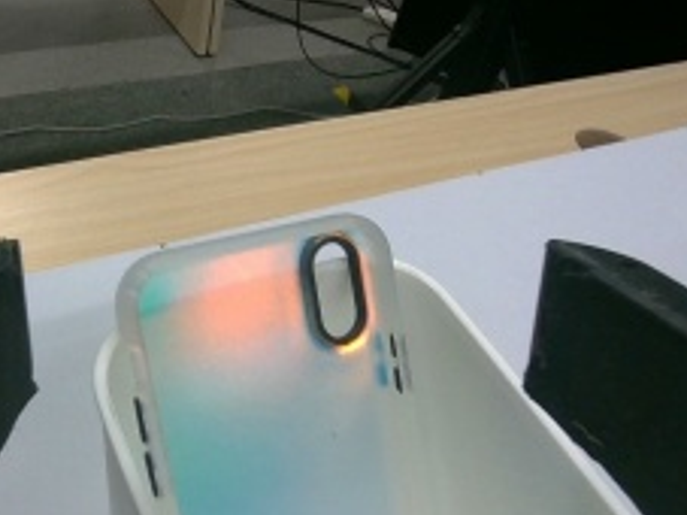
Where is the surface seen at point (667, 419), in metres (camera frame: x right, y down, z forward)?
(0.036, 0.018, 0.083)

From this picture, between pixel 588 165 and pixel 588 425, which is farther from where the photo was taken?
pixel 588 165

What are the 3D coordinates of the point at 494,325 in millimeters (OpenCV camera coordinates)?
(69, 32, 326)

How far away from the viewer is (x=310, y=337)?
0.176 m

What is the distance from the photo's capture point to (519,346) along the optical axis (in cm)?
32.0

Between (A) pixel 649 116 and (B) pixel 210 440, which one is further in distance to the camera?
(A) pixel 649 116

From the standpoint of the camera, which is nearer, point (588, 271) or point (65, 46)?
point (588, 271)

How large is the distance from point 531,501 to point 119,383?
0.340 ft

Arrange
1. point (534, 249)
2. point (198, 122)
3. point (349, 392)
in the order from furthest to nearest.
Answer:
point (198, 122) > point (534, 249) > point (349, 392)

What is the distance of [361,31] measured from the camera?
6.598 ft

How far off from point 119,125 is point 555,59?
3.113ft

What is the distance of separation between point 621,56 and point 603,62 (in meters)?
0.038

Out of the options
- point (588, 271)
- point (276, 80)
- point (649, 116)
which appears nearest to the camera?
point (588, 271)

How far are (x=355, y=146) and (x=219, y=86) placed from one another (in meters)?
1.334

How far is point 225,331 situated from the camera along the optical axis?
0.535ft

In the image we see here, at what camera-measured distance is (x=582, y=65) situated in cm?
133.7

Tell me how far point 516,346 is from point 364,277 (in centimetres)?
15.8

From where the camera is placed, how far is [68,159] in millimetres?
1358

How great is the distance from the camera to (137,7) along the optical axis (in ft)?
6.218

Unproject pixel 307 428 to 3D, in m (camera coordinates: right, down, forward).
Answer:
(-0.010, 0.045, 0.176)

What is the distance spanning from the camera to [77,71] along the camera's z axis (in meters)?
1.591

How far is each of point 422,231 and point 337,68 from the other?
5.228 ft

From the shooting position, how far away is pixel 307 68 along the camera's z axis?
1838 mm
